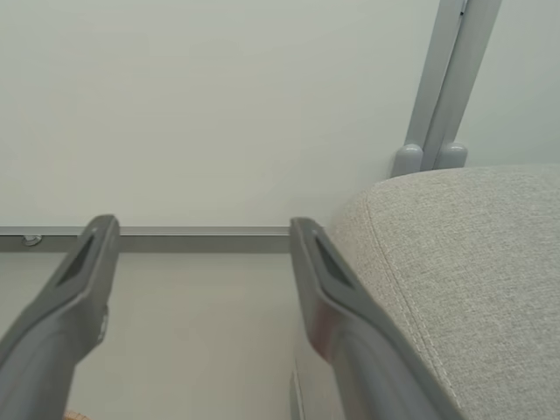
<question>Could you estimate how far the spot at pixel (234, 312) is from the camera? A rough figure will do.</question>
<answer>69cm</answer>
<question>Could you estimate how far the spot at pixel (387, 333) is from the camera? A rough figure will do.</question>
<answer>8cm</answer>
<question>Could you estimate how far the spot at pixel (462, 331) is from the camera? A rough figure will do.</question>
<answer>28cm</answer>
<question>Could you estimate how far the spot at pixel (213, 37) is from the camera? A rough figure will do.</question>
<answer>56cm</answer>
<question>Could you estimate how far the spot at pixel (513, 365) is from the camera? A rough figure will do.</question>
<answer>26cm</answer>
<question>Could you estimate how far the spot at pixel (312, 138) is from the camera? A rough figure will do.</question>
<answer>67cm</answer>
